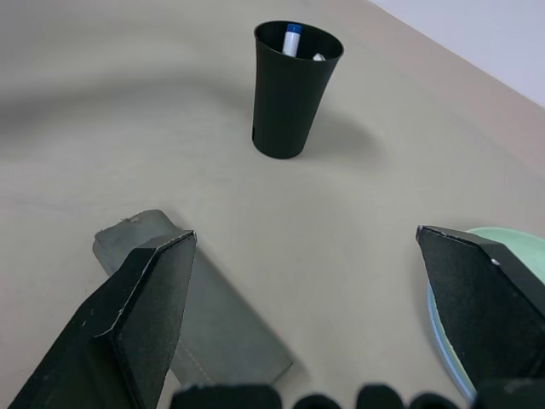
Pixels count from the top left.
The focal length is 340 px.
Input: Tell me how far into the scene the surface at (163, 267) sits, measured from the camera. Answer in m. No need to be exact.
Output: Estimated at 0.08 m.
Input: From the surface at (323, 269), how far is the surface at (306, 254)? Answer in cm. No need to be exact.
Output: About 2 cm apart.
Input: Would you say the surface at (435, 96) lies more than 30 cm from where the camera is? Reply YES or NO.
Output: YES
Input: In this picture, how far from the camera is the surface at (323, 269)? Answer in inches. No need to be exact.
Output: Maybe 11 in.
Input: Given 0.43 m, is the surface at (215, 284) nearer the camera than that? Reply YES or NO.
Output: YES
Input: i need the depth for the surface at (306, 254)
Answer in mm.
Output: That's 281 mm.
